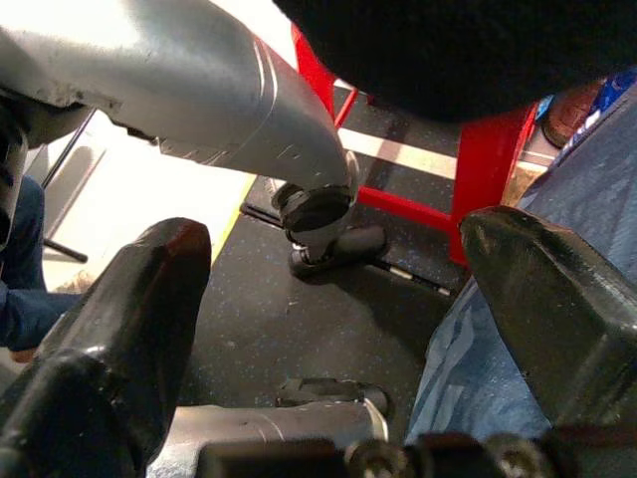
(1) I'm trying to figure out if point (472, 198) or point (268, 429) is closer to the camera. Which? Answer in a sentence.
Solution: Between point (268, 429) and point (472, 198), the nearer to the camera turns out to be point (268, 429).
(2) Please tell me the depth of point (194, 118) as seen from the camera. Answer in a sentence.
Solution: Point (194, 118) is at a depth of 25.7 cm.
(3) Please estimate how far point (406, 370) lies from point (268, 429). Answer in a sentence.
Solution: The actual distance between point (406, 370) and point (268, 429) is close to 46.6 cm.
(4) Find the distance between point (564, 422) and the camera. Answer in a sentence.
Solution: The depth of point (564, 422) is 6.8 cm.
